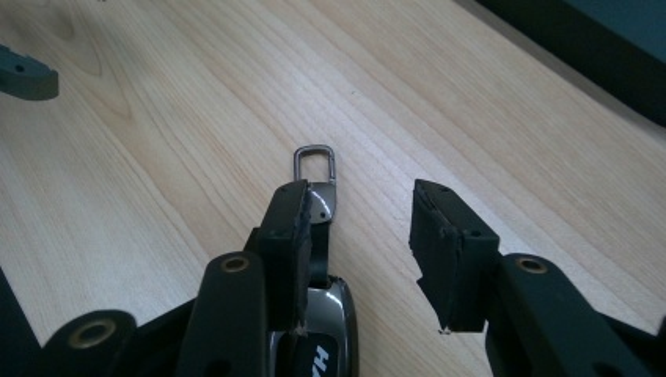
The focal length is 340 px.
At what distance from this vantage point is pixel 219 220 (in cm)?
17.7

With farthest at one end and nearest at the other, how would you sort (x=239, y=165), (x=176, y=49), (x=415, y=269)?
1. (x=176, y=49)
2. (x=239, y=165)
3. (x=415, y=269)

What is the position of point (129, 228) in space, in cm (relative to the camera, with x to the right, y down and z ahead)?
(-10.7, 2.1, 18.0)

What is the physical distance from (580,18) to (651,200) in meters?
0.094

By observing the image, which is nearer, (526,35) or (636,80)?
(636,80)

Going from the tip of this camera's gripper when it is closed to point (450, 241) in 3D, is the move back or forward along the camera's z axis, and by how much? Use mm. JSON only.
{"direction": "back", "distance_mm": 36}

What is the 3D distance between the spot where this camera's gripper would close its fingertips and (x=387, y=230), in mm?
61

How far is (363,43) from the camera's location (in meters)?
0.201

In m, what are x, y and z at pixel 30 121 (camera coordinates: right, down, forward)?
(-0.182, -0.040, 0.204)

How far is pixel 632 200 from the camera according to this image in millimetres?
163

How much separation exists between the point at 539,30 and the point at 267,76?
0.153 meters

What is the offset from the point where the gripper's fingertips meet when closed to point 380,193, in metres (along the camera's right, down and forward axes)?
(0.016, -0.004, 0.062)

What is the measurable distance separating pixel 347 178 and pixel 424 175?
0.130 ft

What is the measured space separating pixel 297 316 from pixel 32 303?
17.5 cm

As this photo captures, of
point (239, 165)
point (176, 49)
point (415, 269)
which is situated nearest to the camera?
point (415, 269)

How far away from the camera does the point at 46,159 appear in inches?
7.71

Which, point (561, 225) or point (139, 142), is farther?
point (139, 142)

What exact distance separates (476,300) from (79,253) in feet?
0.638

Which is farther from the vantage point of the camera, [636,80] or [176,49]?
[176,49]

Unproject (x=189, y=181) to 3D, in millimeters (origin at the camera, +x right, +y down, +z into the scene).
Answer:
(-77, -4, 185)

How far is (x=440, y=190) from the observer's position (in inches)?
3.78

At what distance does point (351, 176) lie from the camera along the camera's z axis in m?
0.178

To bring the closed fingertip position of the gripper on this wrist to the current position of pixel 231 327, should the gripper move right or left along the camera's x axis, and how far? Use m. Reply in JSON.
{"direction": "left", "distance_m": 0.025}

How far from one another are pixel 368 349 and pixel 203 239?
0.318ft

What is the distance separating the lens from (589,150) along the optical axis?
17.2 centimetres

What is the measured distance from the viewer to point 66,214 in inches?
7.28

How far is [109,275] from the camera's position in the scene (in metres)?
0.173
